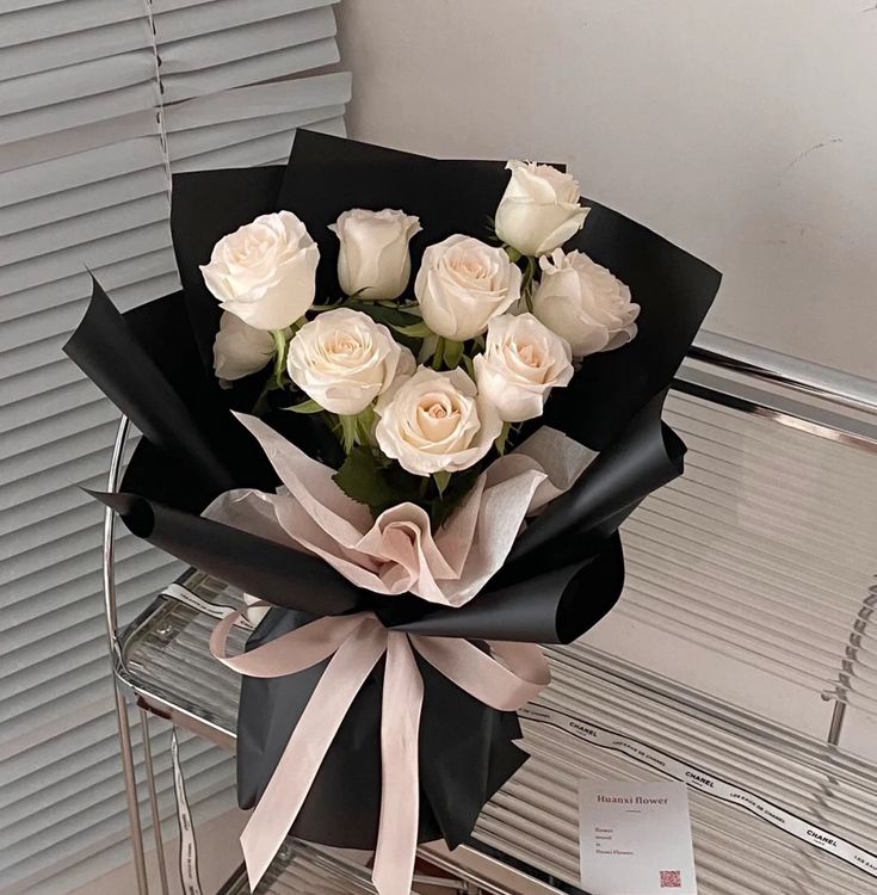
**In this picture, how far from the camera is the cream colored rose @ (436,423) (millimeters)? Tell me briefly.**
Maybe 936 mm.

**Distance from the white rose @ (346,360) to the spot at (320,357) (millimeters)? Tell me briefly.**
Approximately 14 mm.

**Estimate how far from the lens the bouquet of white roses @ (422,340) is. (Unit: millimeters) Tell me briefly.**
About 1026 mm.

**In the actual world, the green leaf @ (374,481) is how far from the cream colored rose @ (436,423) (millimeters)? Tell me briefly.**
Around 76 mm.

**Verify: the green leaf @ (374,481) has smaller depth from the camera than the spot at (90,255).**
Yes.

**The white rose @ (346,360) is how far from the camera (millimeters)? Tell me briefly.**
Around 941 mm.

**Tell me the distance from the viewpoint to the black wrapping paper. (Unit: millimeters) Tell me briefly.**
It's 988 mm away.

